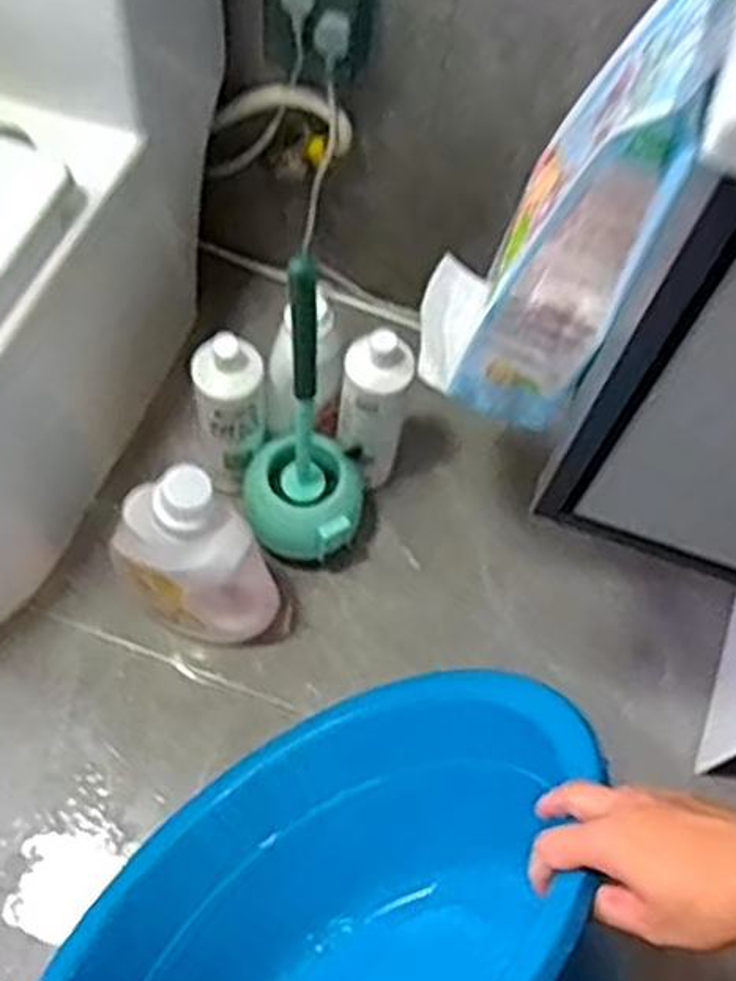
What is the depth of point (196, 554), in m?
1.048
